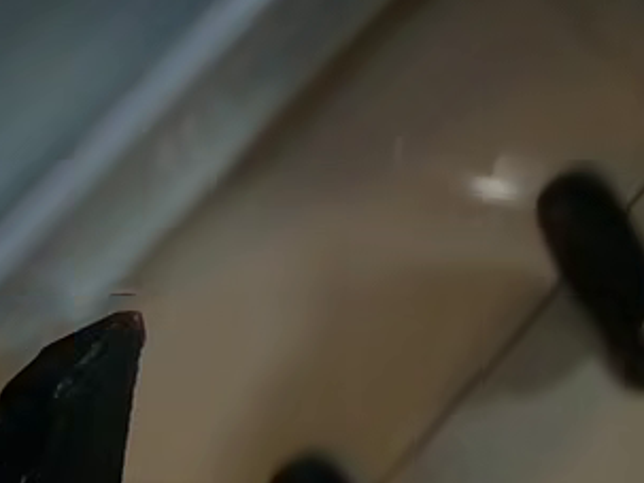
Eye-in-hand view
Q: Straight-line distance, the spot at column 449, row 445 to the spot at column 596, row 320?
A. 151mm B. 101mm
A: A.
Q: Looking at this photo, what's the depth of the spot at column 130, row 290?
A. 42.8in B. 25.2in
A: B.
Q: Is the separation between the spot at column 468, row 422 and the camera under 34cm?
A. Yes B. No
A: B.
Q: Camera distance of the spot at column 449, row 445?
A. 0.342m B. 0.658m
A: B.
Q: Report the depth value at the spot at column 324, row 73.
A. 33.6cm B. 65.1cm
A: B.
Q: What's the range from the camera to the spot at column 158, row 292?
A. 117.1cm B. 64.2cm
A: B.
